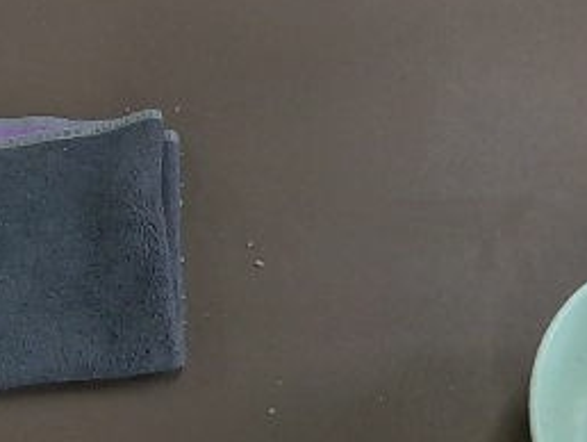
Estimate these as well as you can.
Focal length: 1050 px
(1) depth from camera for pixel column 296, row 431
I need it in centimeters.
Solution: about 43.9cm
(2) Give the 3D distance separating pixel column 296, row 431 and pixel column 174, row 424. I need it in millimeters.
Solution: about 52mm
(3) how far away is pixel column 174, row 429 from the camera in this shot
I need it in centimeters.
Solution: about 44.0cm
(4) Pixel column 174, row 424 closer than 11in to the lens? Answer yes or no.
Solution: no
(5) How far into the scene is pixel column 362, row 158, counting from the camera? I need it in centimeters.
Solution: about 49.3cm
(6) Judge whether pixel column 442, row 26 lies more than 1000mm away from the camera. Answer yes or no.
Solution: no
